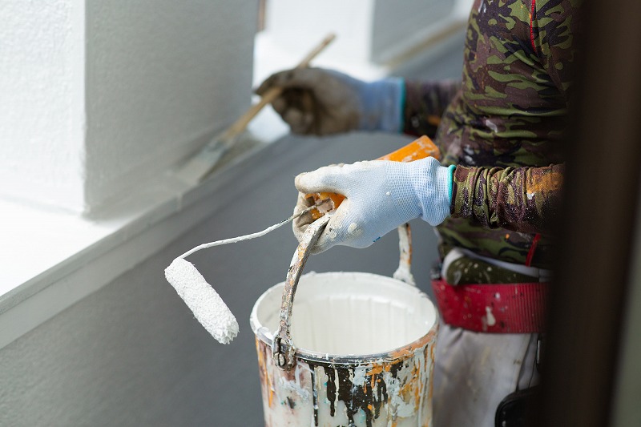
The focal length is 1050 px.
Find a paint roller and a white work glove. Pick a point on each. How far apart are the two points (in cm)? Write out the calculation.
Paint roller: pixel (206, 292), depth ≈ 114.5 cm
White work glove: pixel (376, 199), depth ≈ 119.2 cm
Gap in the image plane ≈ 21.5 cm
Depth gap = 119.2 - 114.5 = 4.7 cm
Total distance = sqrt(gap in the image plane^2 + depth gap^2) = sqrt(21.5^2 + 4.7^2) = 22.0 cm
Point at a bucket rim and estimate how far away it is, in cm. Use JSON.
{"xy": [348, 358], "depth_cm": 116.6}
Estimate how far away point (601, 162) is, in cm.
72.9
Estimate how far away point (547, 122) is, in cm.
128.8
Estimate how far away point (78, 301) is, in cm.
133.0
